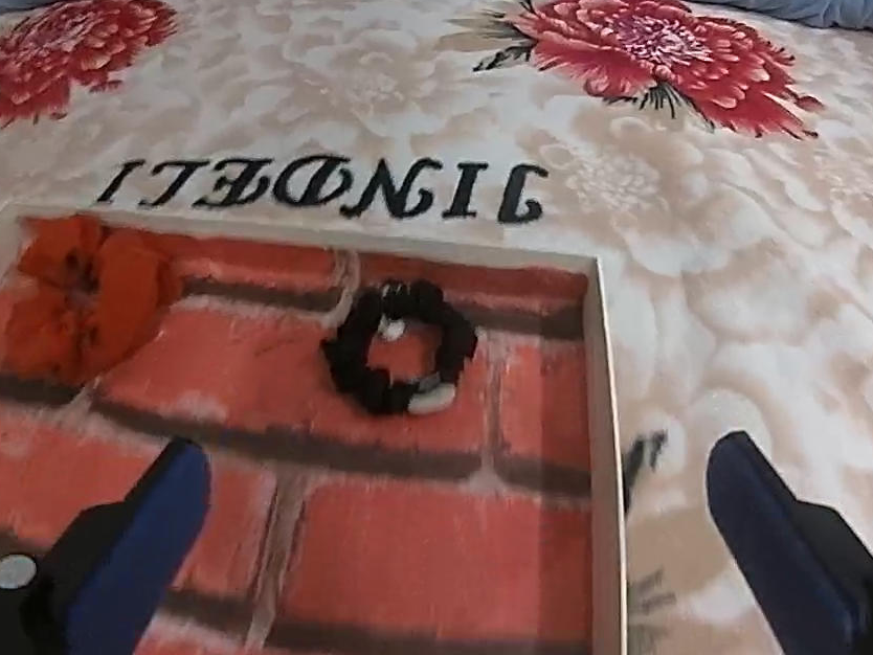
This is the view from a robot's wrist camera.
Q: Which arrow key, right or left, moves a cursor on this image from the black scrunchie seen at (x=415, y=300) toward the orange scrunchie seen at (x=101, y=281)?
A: left
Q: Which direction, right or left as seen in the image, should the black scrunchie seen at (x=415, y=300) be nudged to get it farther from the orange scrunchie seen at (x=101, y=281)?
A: right
